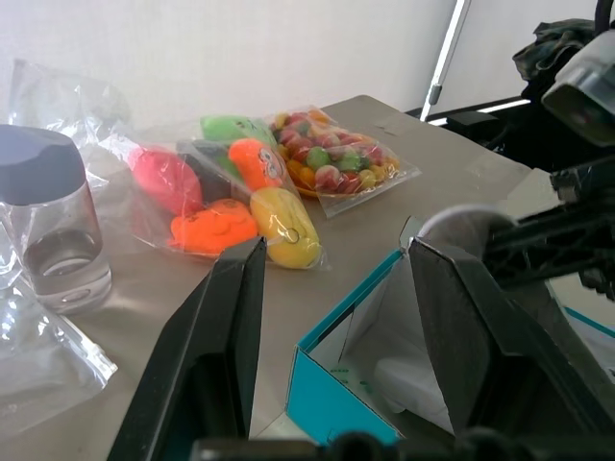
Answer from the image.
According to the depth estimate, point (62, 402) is 0.265m from the camera.
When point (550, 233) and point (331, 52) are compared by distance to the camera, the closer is point (550, 233).
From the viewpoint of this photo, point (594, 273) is 0.161m away.
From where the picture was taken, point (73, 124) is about 0.313m away.
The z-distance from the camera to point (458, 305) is 0.073m.
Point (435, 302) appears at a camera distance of 0.086m.
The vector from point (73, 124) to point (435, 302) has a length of 0.337m.
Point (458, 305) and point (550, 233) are 0.114m apart.
